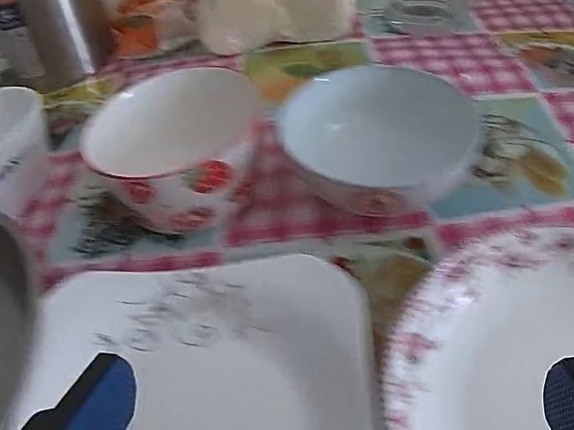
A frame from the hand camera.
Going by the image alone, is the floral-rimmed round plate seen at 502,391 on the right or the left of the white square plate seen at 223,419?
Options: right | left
right
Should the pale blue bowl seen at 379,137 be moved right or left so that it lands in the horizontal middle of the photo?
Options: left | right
left
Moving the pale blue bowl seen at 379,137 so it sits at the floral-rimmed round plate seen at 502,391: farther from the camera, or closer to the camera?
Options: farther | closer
closer
